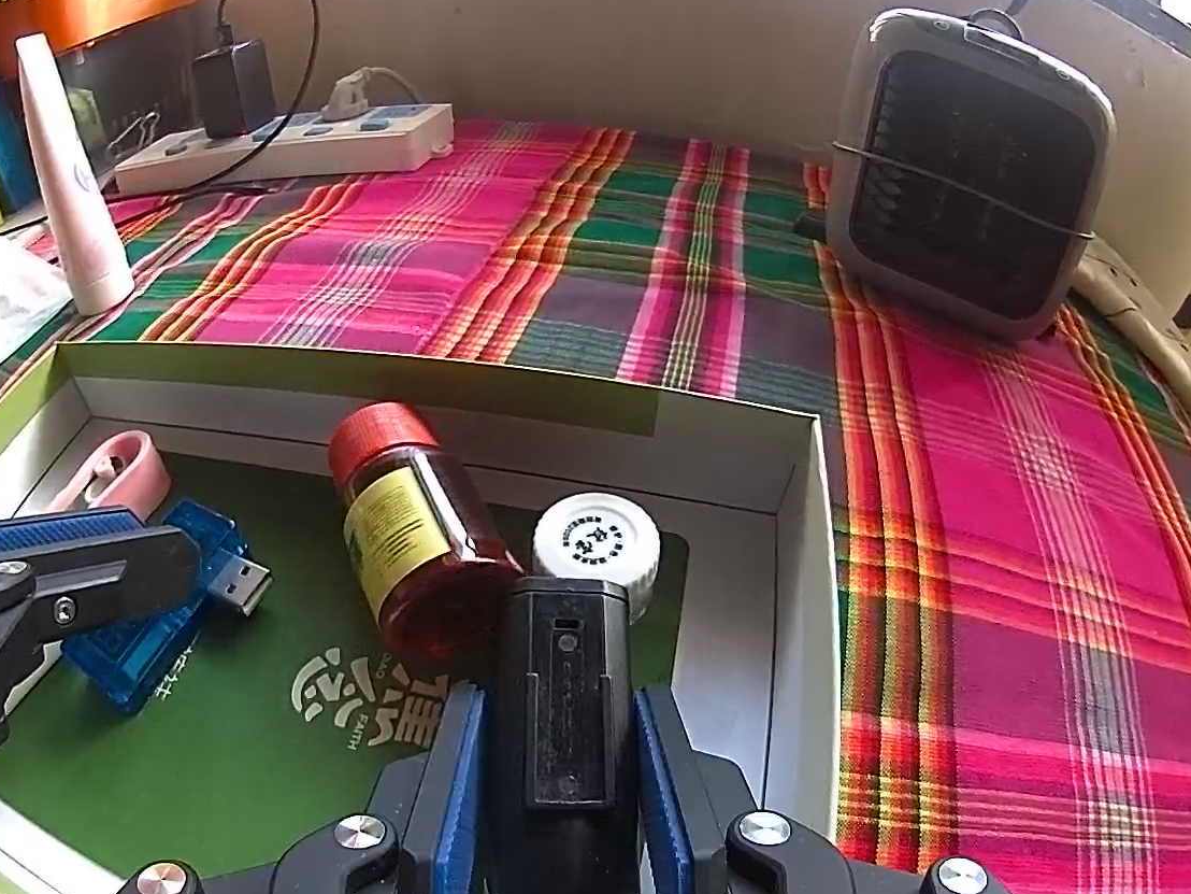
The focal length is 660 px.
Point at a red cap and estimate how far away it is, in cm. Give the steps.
Pixel: (369, 430)
Edge pixels: (328, 457), (419, 418)
Span in the image = sqrt((419 - 328)^2 + (457 - 418)^2) = 99 px
Actual span: about 2.3 cm
Depth = focal length * actual span / span in the image = 660 * 2.3 / 99 = 15.3 cm
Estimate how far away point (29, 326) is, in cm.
24.4
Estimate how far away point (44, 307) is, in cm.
25.3
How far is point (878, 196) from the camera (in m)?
0.223
